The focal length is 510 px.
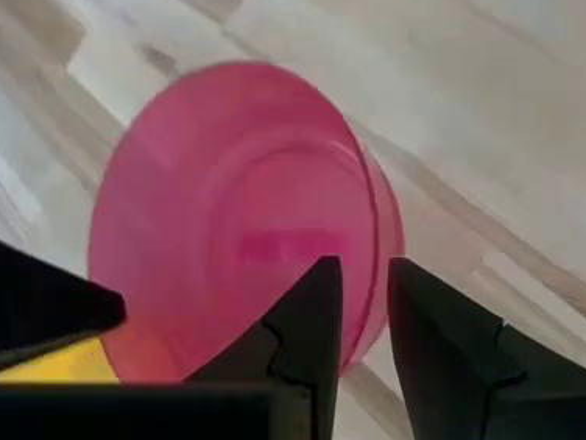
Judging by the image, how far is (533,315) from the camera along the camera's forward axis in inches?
8.92

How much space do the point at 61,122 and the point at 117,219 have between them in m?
0.21

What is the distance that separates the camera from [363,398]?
25.9 cm

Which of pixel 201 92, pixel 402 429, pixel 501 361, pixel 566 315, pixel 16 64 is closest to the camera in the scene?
pixel 501 361

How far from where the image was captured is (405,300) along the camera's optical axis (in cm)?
8.7

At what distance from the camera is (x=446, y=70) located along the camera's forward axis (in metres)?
0.25

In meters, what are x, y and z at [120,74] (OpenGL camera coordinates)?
(-0.116, 0.099, -0.345)

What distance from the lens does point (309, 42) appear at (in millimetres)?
285

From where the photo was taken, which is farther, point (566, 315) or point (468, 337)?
point (566, 315)

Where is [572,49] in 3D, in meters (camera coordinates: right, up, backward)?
(0.131, 0.080, -0.225)

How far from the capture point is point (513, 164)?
23.4 cm

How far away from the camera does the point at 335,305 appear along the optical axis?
83 mm

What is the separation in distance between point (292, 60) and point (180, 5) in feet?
0.31

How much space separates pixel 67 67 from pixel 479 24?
0.928ft

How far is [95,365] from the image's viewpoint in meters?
0.33

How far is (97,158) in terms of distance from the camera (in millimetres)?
348

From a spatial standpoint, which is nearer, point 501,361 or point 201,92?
point 501,361

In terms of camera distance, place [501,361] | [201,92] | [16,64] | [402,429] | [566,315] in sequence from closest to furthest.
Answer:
[501,361] < [201,92] < [566,315] < [402,429] < [16,64]

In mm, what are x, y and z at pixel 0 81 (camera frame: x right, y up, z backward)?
(-225, 107, -397)

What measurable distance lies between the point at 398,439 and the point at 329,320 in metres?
0.20

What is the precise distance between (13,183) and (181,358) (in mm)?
270

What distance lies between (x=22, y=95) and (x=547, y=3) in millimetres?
359

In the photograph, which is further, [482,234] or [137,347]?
[482,234]
